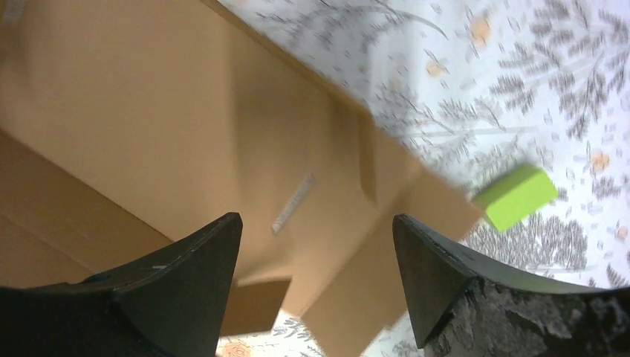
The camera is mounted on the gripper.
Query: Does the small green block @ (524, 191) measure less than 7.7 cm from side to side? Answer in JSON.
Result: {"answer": true}
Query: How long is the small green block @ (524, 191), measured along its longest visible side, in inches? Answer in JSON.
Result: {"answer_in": 2.0}
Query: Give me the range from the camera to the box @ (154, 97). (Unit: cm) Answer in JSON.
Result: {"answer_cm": 25.1}
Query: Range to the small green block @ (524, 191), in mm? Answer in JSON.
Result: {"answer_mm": 235}
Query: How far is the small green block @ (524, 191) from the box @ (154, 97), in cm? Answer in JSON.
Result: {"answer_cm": 29.1}
